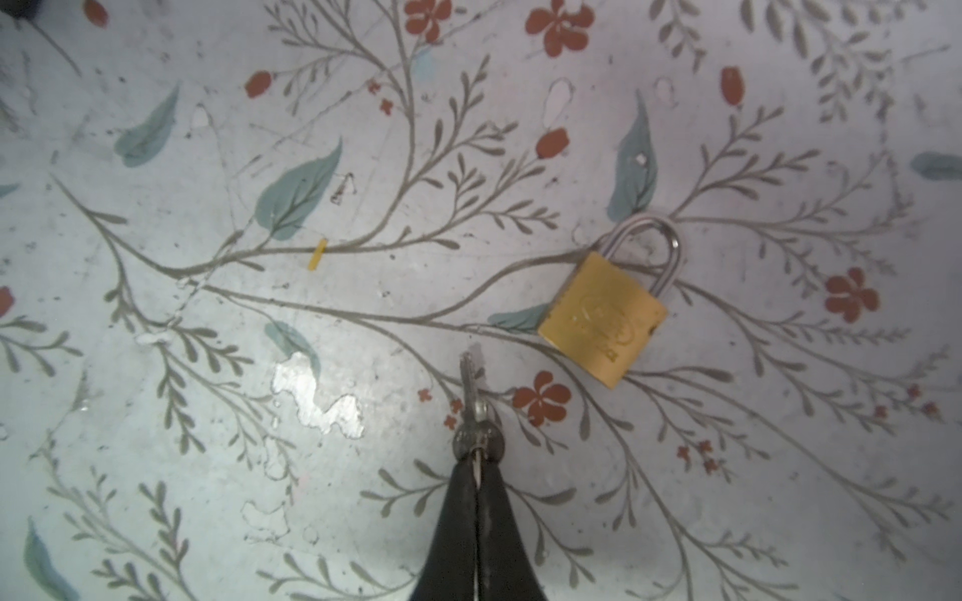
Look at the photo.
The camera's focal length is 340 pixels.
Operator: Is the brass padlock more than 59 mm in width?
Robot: nope
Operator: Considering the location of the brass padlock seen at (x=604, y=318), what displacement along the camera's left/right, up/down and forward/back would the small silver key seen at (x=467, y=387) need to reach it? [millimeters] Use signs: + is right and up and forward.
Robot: +34, +20, -14
